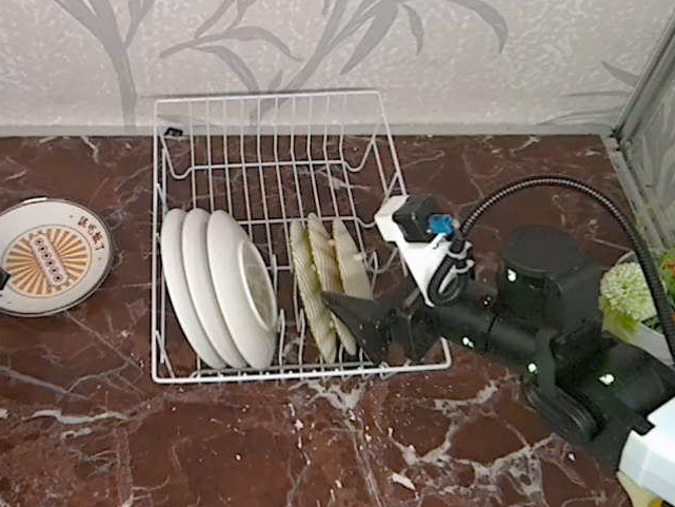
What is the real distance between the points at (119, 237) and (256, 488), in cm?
40.4
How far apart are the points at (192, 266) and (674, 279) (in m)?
0.544
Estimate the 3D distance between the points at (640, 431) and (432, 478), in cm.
40.2
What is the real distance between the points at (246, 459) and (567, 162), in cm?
68.9
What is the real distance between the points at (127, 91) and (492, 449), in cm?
73.2
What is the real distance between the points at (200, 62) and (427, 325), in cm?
63.9
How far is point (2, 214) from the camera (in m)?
1.116
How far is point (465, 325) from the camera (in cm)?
64.6
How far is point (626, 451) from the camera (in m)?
0.538
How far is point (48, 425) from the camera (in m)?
0.929
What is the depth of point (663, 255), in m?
0.889
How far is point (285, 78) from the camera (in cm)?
121.0
